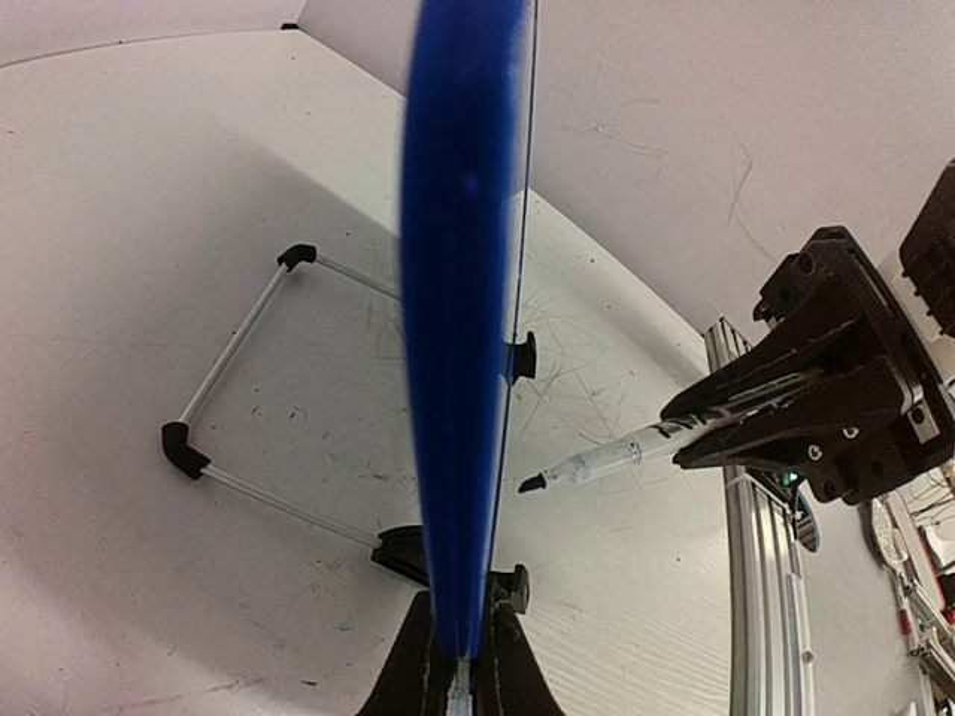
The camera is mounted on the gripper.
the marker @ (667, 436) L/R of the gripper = Right
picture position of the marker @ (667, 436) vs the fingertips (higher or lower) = Higher
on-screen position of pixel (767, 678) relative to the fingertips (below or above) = Below
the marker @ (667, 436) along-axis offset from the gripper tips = 4.9 cm
